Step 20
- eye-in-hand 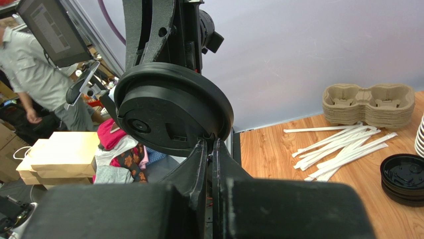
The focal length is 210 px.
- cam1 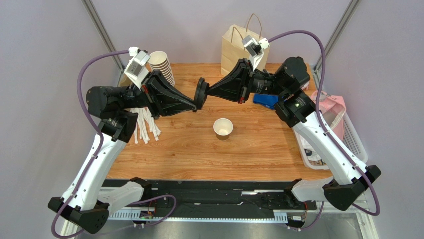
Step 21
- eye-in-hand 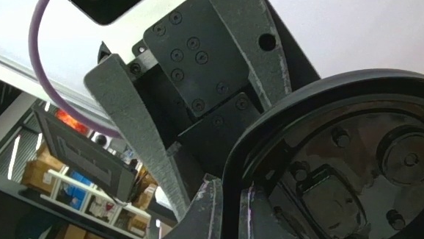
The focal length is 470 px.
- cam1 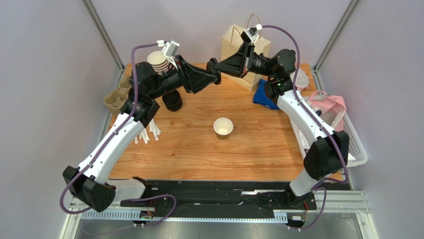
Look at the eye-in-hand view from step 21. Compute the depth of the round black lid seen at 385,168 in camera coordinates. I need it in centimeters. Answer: 15.0 cm.
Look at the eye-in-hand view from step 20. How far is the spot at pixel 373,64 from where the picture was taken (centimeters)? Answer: 69.6 cm.
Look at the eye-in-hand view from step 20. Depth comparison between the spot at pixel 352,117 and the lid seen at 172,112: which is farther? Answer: The spot at pixel 352,117.
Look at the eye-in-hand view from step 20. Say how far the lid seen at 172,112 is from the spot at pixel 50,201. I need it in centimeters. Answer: 10.2 cm.
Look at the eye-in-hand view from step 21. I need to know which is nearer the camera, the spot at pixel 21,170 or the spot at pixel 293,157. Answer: The spot at pixel 293,157.
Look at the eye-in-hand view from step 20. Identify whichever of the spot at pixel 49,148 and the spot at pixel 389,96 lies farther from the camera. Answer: The spot at pixel 49,148.
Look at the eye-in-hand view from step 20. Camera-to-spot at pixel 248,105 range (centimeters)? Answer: 83.3 cm.
